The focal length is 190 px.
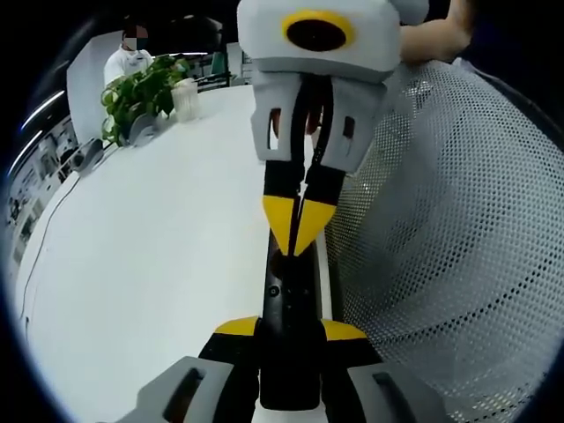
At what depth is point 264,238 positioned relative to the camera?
17.4cm

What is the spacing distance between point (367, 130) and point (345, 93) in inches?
1.02

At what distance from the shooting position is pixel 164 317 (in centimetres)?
11.5

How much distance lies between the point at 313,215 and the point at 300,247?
2.7 centimetres

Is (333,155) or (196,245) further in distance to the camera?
(196,245)

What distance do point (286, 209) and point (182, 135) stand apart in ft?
1.414

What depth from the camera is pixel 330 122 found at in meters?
0.095

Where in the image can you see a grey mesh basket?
(458, 264)

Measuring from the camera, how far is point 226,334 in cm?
8.0

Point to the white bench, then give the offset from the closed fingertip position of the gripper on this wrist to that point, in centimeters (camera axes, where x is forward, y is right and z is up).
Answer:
[159, 264], offset (2.2, -12.7, 1.6)

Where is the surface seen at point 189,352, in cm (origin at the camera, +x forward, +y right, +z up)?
(10.1, -7.6, -9.2)

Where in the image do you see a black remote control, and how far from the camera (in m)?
(288, 317), 0.113 m

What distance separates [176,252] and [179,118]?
0.515 meters

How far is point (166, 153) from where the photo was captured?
301mm

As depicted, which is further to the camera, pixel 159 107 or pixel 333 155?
pixel 159 107

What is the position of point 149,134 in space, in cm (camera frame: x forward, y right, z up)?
(38.2, -42.8, 28.8)

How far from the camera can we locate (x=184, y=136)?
362mm

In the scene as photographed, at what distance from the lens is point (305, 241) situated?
5.13 inches

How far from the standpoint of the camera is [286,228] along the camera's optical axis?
0.126 metres
